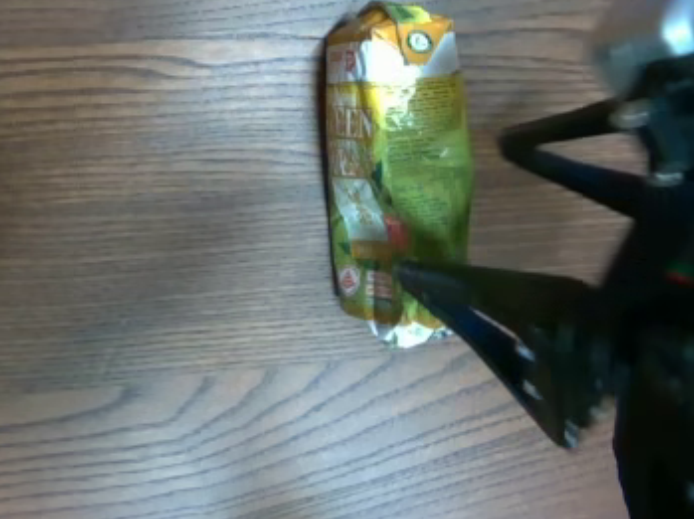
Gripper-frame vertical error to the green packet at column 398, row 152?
3.5 centimeters down
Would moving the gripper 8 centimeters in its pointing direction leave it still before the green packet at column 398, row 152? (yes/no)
Yes
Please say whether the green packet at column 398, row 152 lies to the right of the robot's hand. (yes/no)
Yes
